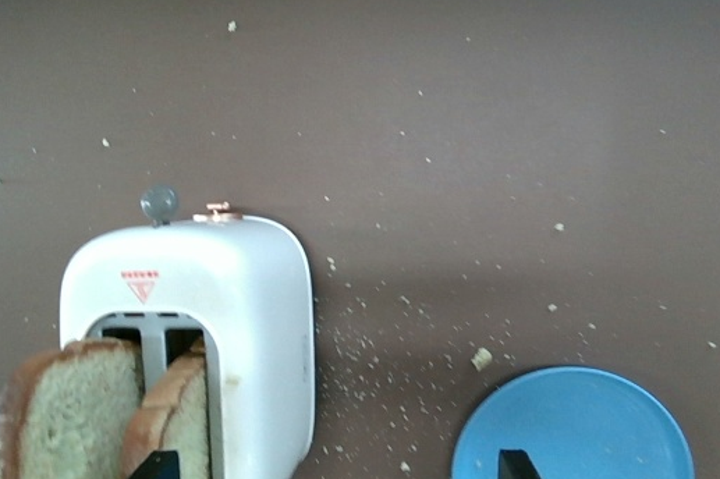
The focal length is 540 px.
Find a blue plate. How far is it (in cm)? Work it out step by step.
Location: (607, 447)
Endpoints: (452, 477), (689, 456)
Size in pixels = √((689 − 452)² + (477 − 456)²) = 238 px
Physical size ≈ 19.7 cm
Distance from the camera = focal length × physical size / size in pixels = 540 × 19.7 / 238 = 44.7 cm
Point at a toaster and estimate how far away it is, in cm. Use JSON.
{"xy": [220, 276], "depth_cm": 32.6}
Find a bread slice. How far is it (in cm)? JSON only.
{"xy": [61, 411], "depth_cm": 28.3}
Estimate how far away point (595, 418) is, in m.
0.46
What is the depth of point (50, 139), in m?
0.49
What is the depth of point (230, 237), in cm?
34.9
